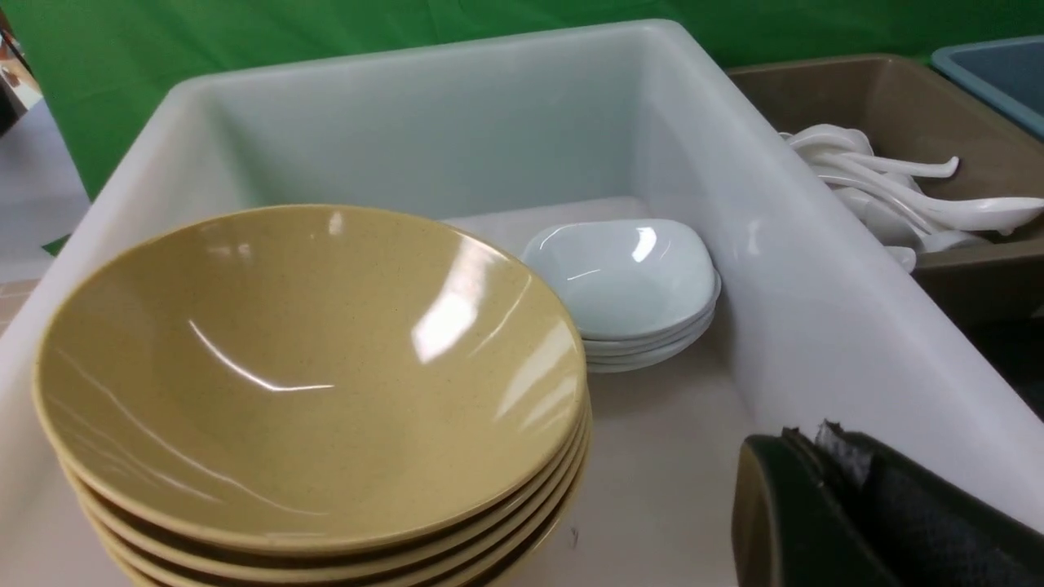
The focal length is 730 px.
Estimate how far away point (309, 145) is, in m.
0.606
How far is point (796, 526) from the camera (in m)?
0.090
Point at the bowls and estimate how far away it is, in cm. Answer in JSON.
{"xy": [311, 368], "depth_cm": 38.4}
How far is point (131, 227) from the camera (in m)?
0.424
